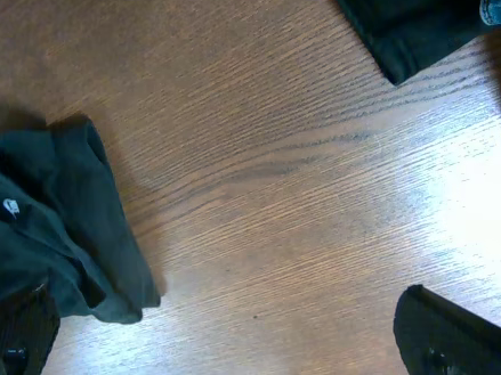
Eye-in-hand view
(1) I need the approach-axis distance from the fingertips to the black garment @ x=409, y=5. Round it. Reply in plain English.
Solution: Along the tool axis, the black garment @ x=409, y=5 sits beyond the tool tip by 14 cm.
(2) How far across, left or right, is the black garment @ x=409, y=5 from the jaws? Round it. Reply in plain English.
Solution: To line the gripper up with the black garment @ x=409, y=5, it needs to move 9 cm to the right.
